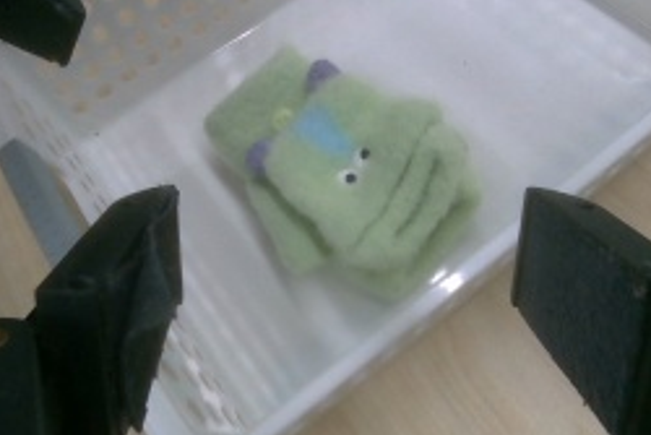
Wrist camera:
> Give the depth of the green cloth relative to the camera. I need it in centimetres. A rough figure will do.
23
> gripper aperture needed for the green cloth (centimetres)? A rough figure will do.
12
